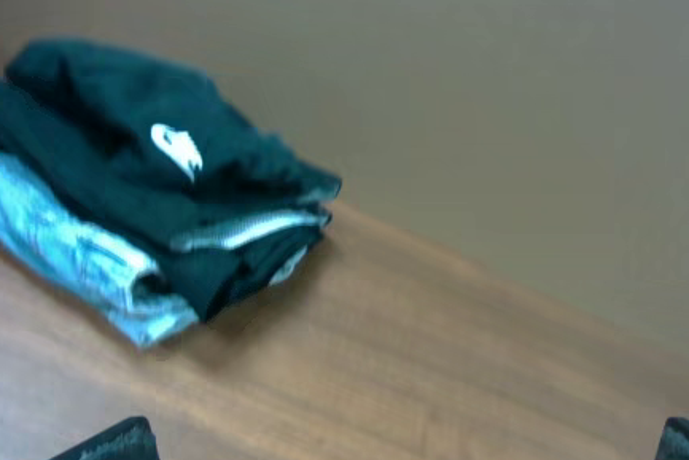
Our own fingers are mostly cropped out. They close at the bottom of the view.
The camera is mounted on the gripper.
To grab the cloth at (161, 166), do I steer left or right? left
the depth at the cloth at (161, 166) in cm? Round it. 36
